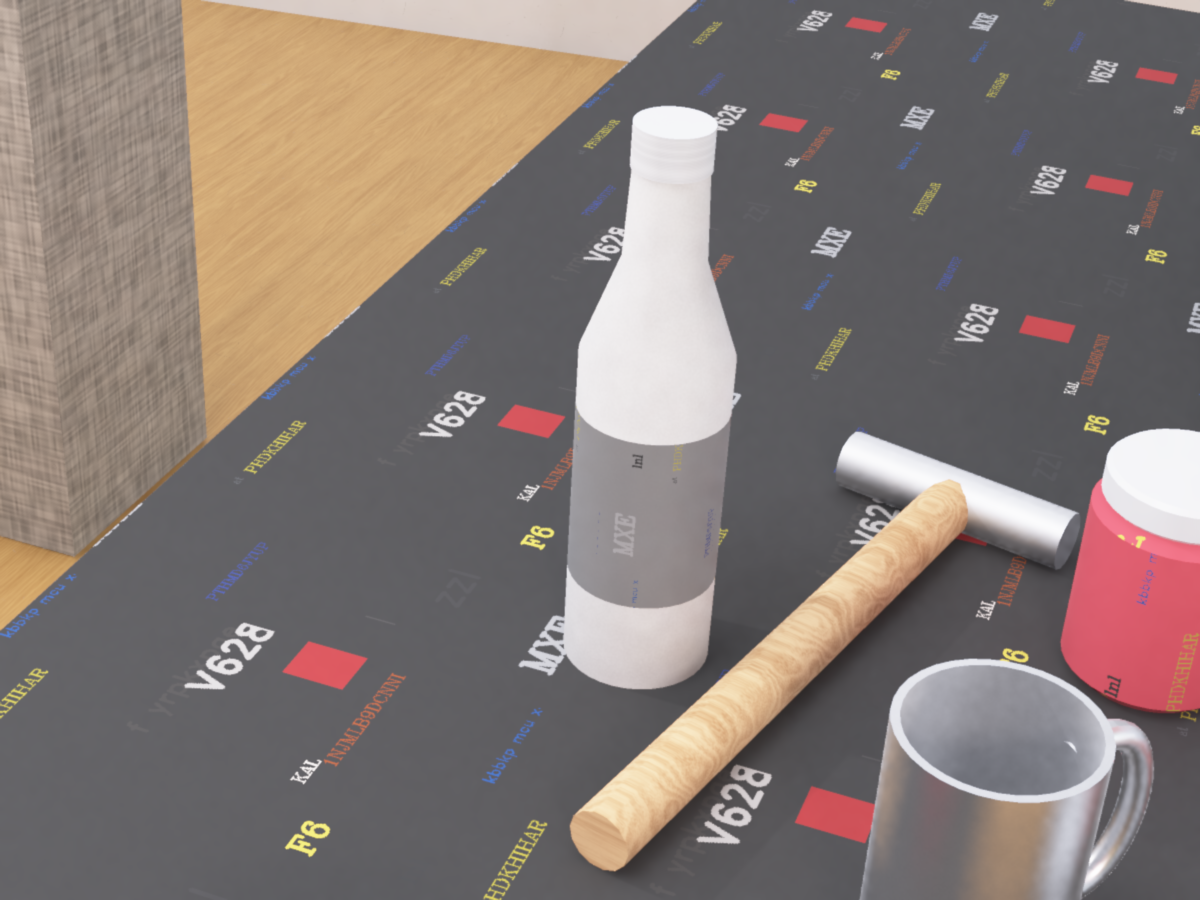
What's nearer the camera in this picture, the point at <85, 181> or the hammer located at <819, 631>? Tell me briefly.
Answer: The hammer located at <819, 631>.
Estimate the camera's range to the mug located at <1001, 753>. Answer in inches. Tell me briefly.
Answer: Estimated at 26.3 inches.
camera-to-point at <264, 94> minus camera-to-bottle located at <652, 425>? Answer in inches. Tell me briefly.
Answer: Looks like 87.9 inches.
